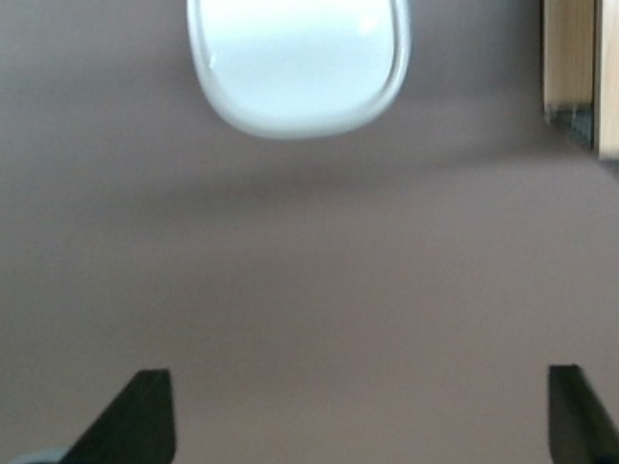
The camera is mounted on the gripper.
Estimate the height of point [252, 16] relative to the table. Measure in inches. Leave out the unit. 5.2
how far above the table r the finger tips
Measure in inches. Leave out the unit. 15.2
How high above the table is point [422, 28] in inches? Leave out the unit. 0.0
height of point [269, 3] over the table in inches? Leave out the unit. 5.1
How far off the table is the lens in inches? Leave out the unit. 20.6
